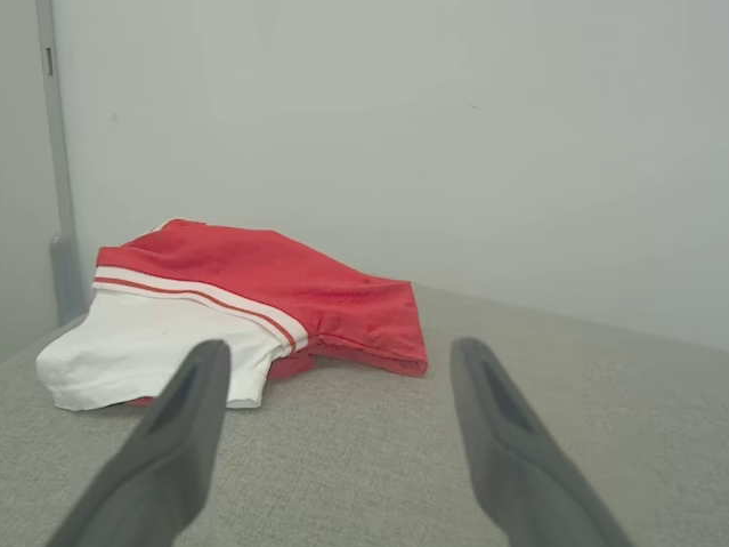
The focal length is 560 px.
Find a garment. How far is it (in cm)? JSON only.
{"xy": [203, 281], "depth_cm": 38.8}
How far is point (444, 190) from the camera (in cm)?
71.6
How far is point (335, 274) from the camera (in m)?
0.394
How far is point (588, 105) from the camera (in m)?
0.630
